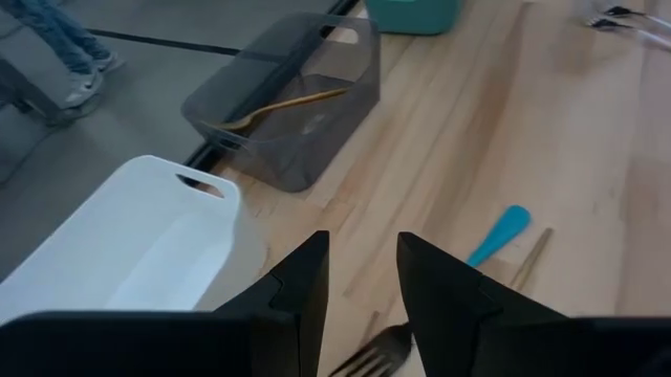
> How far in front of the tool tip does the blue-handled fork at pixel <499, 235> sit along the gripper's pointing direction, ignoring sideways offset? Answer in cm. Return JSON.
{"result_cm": 14.8}
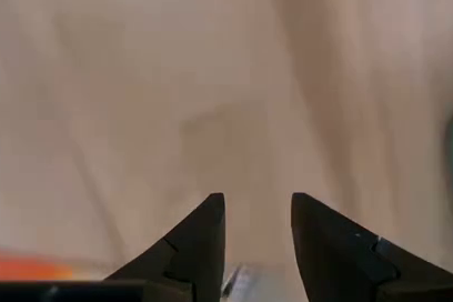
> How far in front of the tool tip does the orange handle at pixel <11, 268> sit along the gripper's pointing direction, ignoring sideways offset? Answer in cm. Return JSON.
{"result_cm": 4.3}
